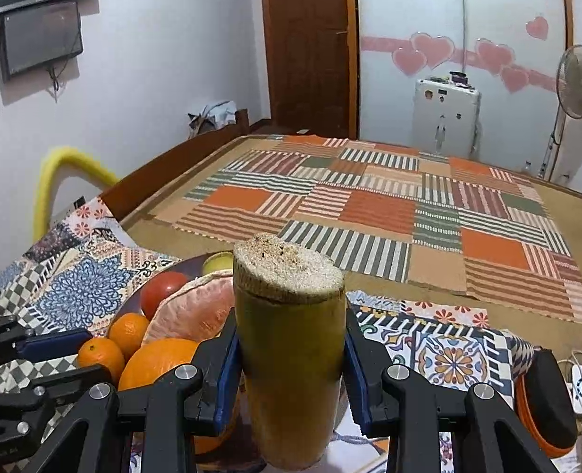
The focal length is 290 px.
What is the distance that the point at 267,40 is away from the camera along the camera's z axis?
7.409 feet

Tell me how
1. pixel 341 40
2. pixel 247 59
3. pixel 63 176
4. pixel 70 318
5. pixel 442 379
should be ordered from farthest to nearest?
pixel 247 59, pixel 341 40, pixel 63 176, pixel 70 318, pixel 442 379

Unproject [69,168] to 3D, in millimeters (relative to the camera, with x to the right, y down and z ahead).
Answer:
(-1015, -322, 1031)

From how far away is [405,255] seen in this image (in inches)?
22.43

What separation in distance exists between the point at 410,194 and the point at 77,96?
4.732ft

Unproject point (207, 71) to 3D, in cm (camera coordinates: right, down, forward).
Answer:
(-60.2, -121.7, 183.4)

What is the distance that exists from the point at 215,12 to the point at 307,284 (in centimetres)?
241.9

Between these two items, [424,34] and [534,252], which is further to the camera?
[424,34]

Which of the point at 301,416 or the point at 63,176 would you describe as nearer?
the point at 301,416

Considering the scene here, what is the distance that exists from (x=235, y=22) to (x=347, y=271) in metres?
2.414

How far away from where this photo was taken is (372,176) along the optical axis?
0.881 metres

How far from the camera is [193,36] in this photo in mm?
1580

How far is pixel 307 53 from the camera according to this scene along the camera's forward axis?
7.272 ft

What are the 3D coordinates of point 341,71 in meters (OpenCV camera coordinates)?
(0.438, -1.415, 2.199)

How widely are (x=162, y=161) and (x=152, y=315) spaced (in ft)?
2.684

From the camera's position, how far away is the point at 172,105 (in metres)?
1.603

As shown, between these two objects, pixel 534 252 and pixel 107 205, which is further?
pixel 107 205

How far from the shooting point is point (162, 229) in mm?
708

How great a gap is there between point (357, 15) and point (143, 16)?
128.8 cm

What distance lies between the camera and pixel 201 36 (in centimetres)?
165.2

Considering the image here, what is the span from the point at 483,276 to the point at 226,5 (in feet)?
8.183

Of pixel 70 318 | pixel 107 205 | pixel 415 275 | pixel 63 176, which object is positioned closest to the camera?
pixel 70 318

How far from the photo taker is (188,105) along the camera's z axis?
174.7 centimetres
